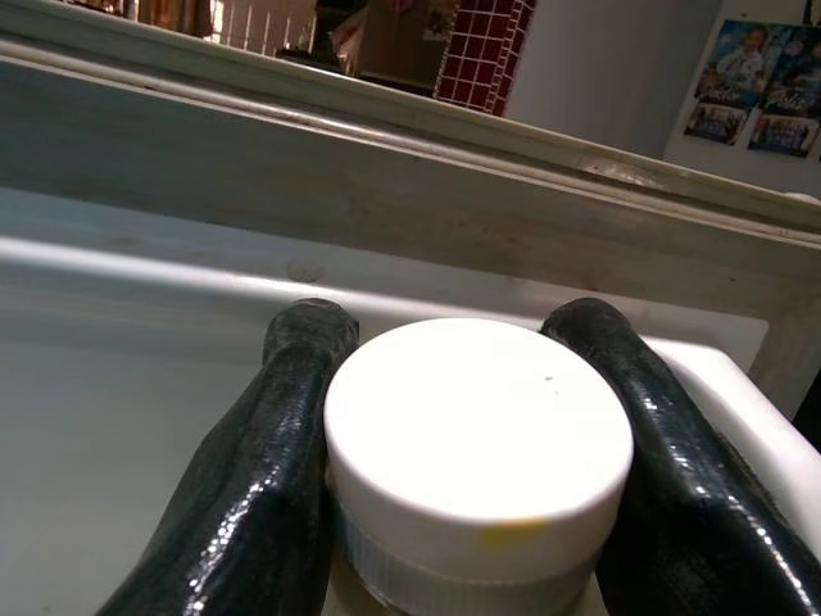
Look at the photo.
### Any idea how wide the white lid @ (476, 444) is in m? Number only.
0.035

### Give the depth of the white lid @ (476, 444) relative to the camera. In m, please. Number only.
0.061

